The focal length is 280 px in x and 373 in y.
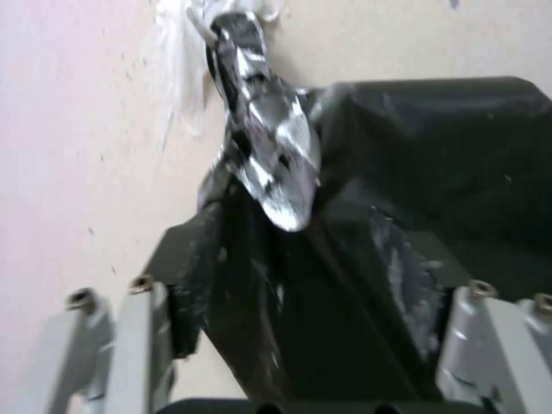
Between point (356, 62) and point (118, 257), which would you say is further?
point (118, 257)

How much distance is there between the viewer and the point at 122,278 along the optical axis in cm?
32.1

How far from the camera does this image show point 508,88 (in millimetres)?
119

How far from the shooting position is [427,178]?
0.384 feet

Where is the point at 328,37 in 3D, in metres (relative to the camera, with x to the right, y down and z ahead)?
(0.035, -0.086, 0.187)

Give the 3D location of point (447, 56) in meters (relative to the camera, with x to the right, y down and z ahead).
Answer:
(0.104, -0.069, 0.168)

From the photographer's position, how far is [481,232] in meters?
0.12

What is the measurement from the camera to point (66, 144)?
292 millimetres

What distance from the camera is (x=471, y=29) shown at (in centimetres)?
16.0

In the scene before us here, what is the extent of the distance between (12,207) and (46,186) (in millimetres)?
79

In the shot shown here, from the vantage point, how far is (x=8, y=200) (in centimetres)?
35.1

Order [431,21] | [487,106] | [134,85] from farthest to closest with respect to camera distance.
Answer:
[134,85]
[431,21]
[487,106]

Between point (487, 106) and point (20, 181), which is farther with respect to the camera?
point (20, 181)

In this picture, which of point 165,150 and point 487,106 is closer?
point 487,106

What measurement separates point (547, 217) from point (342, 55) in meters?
0.13

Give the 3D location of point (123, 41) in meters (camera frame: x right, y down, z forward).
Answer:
(-0.131, -0.108, 0.238)

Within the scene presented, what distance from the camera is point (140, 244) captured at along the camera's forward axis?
0.972 ft

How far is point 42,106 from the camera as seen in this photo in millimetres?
288

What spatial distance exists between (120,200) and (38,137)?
0.370 feet

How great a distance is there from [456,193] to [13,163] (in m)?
0.44

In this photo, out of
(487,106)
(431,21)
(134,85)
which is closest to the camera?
(487,106)

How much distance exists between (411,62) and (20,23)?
1.159ft

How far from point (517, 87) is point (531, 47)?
0.06 m
